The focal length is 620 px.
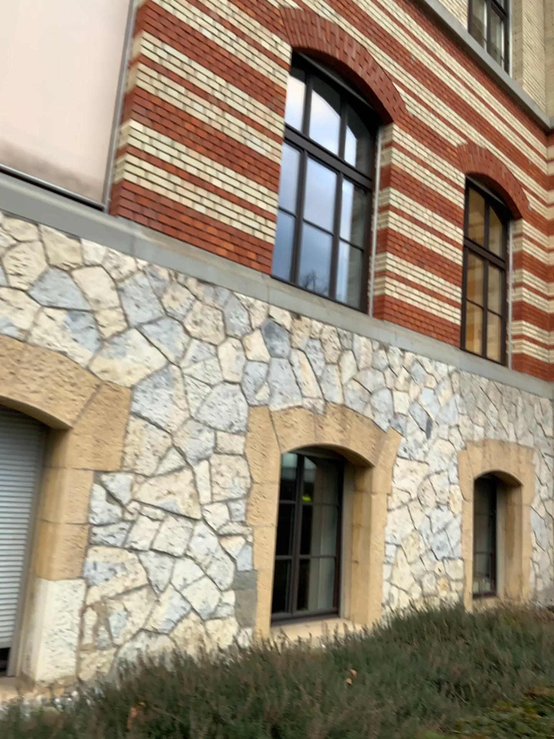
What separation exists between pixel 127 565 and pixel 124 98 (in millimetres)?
3508

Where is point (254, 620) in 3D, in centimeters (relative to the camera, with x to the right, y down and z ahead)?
(-17, 205, 489)

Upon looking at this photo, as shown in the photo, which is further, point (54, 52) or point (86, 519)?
point (54, 52)

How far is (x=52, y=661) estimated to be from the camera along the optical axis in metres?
3.85

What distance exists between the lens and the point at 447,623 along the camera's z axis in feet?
14.9

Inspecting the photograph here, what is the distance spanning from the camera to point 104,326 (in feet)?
14.2

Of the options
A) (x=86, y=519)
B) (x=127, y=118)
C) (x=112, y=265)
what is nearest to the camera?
(x=86, y=519)

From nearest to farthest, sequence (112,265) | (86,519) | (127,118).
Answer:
(86,519)
(112,265)
(127,118)

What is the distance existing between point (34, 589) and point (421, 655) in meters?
2.46

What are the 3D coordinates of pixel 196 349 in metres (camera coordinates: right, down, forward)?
(-0.63, -0.10, 4.85)

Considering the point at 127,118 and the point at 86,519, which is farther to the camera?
the point at 127,118

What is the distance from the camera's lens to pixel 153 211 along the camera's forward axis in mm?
4812

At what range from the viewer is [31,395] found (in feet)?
13.0

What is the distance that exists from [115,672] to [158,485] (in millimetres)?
1521

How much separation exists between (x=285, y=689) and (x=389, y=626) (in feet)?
5.14

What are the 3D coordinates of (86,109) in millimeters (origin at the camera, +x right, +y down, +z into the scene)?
(-1427, -1898, 4656)

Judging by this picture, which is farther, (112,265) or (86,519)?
(112,265)

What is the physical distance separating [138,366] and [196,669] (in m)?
2.11

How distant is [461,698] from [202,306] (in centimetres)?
319

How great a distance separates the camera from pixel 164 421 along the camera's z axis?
4.59 metres

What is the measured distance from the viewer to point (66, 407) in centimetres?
407

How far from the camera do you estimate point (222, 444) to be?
4.90 metres

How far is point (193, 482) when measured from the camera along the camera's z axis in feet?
15.5
